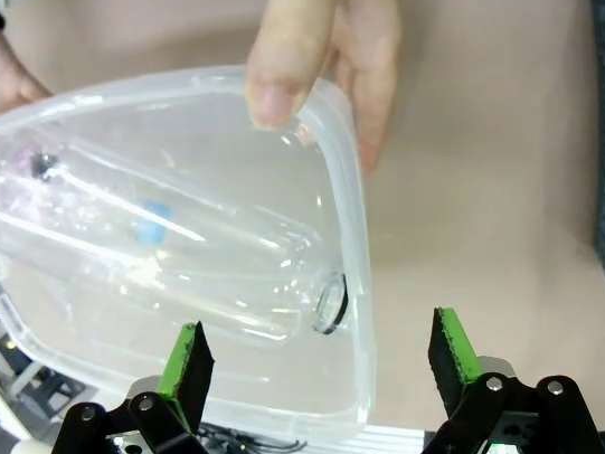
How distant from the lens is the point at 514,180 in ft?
1.01

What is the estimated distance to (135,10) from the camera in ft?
1.07

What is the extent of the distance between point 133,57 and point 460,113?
0.30m

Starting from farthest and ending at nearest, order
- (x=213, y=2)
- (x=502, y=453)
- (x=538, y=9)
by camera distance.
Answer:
(x=502, y=453) → (x=213, y=2) → (x=538, y=9)

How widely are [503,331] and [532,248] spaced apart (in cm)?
10.2

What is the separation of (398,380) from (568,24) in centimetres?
41.2

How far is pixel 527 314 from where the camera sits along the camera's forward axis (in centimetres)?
36.3

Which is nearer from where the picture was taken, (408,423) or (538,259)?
(538,259)

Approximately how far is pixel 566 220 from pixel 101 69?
47.4 centimetres

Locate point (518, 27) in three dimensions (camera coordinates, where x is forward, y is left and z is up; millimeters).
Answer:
(252, -163, 152)

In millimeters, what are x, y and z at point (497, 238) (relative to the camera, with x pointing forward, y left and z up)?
(337, -175, -10)

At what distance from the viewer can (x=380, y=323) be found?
417 millimetres

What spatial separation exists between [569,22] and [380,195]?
0.22 metres

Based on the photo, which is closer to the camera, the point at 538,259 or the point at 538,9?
the point at 538,9

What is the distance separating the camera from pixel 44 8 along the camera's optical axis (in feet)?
1.14

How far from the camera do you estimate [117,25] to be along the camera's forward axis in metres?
0.34

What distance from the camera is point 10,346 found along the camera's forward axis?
1.84 metres

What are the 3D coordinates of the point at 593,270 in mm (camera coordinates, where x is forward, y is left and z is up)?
(321, -280, -41)

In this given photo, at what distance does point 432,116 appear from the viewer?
12.06 inches

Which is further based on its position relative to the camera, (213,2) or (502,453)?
(502,453)

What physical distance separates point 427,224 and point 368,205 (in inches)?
2.20

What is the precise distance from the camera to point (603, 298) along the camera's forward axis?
0.33m

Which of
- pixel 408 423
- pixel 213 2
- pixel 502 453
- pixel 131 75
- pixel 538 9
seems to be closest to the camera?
pixel 538 9
